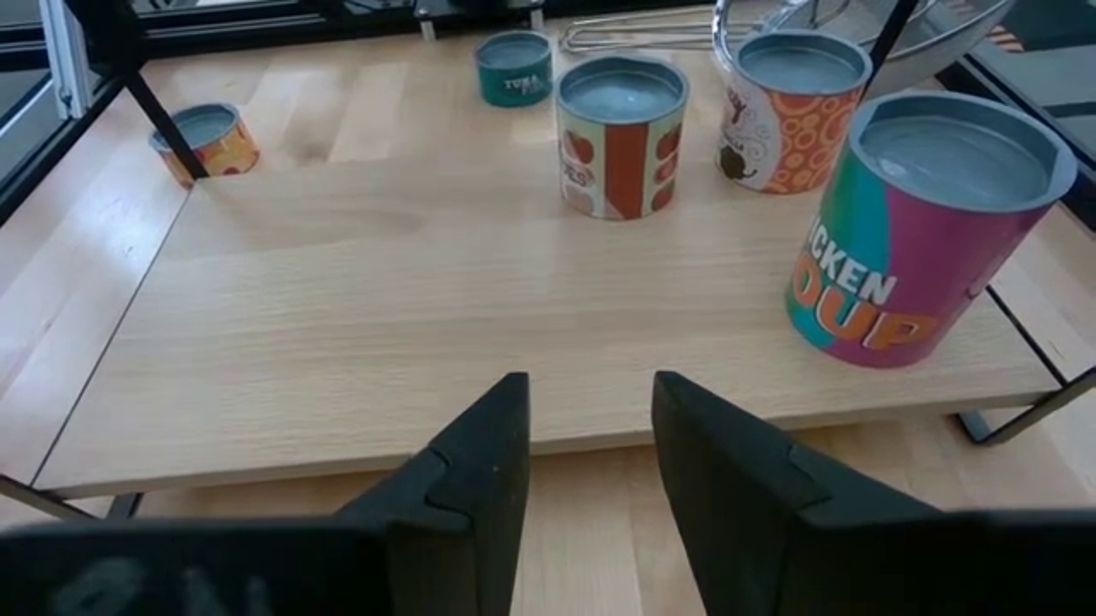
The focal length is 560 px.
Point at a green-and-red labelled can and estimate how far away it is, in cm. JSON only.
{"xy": [622, 96], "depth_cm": 27.9}
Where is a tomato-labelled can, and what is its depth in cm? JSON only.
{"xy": [211, 125], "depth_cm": 41.0}
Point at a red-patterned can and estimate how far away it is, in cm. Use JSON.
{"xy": [800, 71], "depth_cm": 28.2}
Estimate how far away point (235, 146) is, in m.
0.411
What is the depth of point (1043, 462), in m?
0.239
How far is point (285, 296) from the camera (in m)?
0.274
